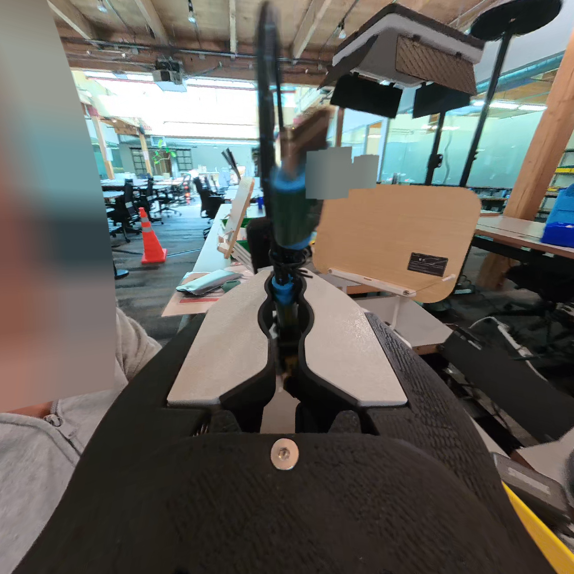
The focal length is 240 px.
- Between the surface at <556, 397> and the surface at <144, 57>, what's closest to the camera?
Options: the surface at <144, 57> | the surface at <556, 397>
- the surface at <556, 397>
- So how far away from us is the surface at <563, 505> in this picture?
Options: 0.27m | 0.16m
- 0.27m
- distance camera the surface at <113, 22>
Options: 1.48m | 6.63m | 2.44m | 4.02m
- 4.02m
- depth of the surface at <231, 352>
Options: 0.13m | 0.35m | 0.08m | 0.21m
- 0.08m
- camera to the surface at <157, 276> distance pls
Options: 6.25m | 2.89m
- 2.89m
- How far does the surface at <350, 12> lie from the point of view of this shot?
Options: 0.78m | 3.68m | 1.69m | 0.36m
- 3.68m
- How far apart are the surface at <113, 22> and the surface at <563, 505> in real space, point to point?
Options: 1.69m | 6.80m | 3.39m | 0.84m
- 6.80m
